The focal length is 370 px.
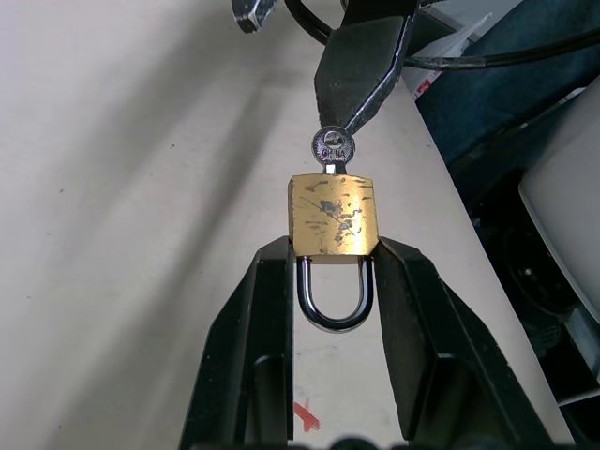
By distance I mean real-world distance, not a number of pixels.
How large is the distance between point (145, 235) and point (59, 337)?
0.159 ft

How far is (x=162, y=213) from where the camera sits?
0.535 feet

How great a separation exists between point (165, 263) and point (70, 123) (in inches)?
3.11

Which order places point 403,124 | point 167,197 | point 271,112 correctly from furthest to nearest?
1. point 403,124
2. point 271,112
3. point 167,197

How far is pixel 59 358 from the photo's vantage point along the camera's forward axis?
0.12 meters

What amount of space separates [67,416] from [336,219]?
0.345ft

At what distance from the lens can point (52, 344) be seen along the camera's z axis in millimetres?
122

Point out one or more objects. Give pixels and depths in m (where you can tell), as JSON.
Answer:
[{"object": "key", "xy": [332, 149], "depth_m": 0.102}, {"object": "silver shackle", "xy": [335, 302]}, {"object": "padlock", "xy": [332, 213], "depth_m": 0.090}]

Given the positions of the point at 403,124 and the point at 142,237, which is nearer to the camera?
the point at 142,237

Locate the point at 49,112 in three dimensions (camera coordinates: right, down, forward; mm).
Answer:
(-111, -51, 162)

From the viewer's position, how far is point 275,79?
244mm

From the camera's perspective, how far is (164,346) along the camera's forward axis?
0.14 m

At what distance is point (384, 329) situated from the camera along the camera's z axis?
0.09 meters

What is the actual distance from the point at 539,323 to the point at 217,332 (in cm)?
30.6

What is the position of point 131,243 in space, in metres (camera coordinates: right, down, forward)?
(-0.068, 0.007, 0.150)

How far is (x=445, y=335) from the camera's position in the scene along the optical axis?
6.3cm

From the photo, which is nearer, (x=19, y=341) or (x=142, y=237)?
(x=19, y=341)

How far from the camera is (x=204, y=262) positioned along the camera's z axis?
0.16m
